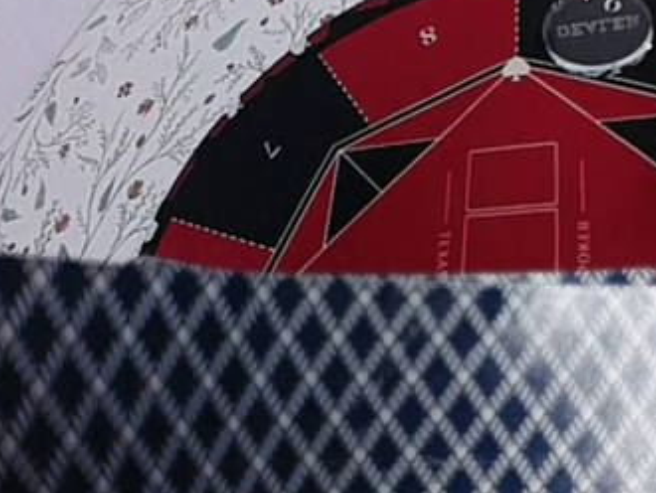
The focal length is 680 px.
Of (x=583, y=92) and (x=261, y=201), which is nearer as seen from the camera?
(x=583, y=92)

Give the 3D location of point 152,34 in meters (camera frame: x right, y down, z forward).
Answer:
(-0.150, -0.174, 0.536)

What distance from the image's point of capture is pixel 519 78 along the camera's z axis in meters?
0.345

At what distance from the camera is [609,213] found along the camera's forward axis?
29.1cm

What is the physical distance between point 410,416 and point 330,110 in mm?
361

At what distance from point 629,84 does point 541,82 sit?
47 mm

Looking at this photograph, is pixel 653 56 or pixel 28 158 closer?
pixel 653 56

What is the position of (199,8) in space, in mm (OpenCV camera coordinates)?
(-107, -189, 519)

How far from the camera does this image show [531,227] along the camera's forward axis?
30.7 cm

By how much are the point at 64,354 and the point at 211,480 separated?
0.047 ft

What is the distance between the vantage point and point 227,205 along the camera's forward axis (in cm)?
40.5

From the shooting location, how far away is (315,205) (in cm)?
37.2

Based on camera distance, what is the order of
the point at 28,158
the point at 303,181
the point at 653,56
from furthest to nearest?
the point at 28,158 → the point at 303,181 → the point at 653,56

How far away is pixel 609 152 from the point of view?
0.303 metres

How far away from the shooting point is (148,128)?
1.572 feet

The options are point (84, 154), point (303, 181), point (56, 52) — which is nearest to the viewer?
point (303, 181)

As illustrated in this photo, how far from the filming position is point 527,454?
49 millimetres

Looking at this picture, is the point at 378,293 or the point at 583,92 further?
the point at 583,92

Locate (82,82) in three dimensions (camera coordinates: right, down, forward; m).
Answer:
(-0.217, -0.141, 0.557)

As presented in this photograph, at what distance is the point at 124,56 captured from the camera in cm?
54.1

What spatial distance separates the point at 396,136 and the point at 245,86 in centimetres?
13.2

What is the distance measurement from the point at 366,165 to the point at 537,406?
12.70 inches

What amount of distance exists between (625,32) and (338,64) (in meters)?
0.174
